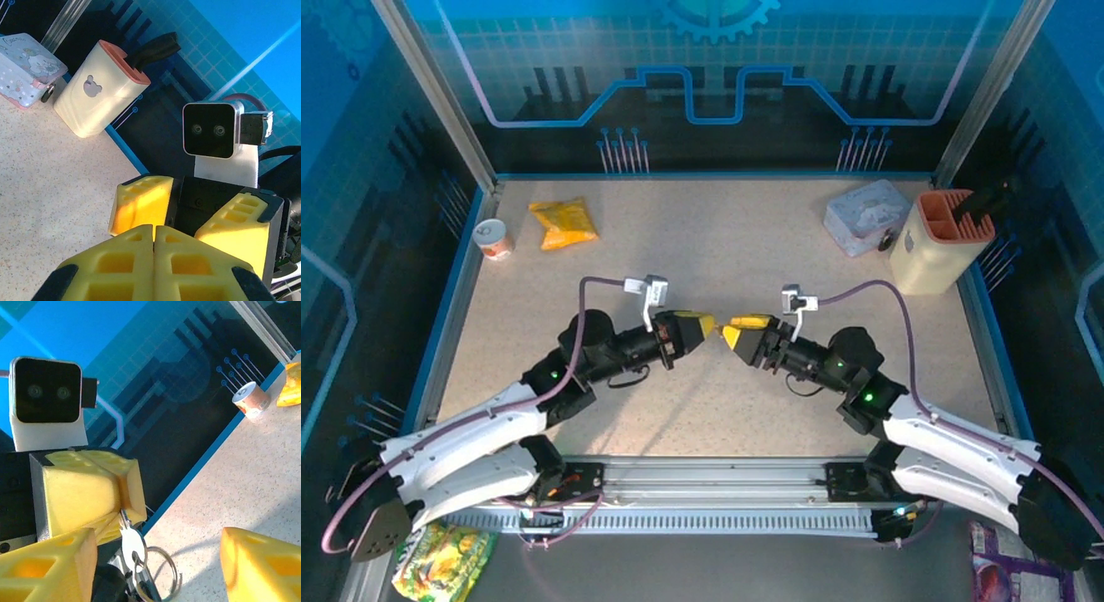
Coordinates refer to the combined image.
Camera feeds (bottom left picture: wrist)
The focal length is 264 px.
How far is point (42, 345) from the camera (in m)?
0.667
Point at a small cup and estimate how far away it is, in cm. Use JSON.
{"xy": [250, 400], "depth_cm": 66.6}
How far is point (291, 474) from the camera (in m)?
0.444
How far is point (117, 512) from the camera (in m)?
0.109
